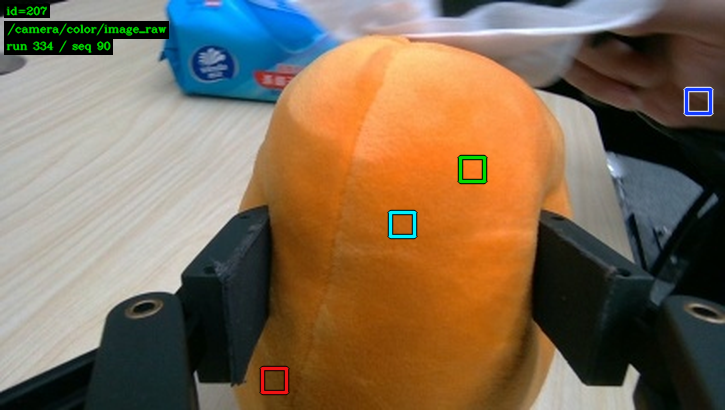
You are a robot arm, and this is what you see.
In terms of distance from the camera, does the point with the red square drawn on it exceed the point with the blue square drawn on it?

no

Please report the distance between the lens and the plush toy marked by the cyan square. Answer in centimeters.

approximately 7.0 centimetres

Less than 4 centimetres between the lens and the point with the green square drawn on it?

no

